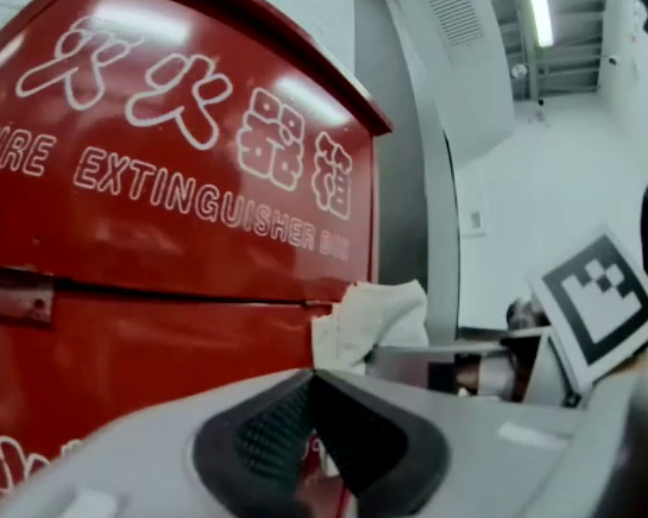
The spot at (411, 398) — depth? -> about 6.5 cm
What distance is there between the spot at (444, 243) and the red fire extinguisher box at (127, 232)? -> about 58.4 cm
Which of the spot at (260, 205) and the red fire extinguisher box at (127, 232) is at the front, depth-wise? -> the red fire extinguisher box at (127, 232)
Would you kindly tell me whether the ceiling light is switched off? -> No, it is lit.
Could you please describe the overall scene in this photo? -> A gripper with dark, textured fingers is in front of a glossy red fire extinguisher box with white outlined lettering in Chinese and English. A white cloth or crumpled paper-like item rests at the box's right edge. Behind it are pale walls, a lit ceiling light and a black-and-white square marker panel on the right.
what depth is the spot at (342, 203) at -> about 17.6 cm
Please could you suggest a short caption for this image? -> Gripper beside a red fire extinguisher box
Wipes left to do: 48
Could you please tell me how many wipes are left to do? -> 48 wipes
